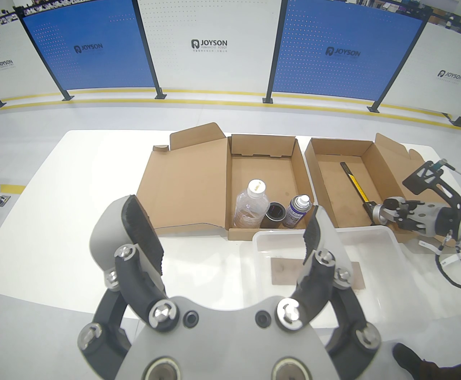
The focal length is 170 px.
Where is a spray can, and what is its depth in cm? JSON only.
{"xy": [300, 205], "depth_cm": 36.9}
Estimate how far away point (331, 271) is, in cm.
7.5
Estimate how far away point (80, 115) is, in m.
2.197
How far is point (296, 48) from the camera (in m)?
1.805
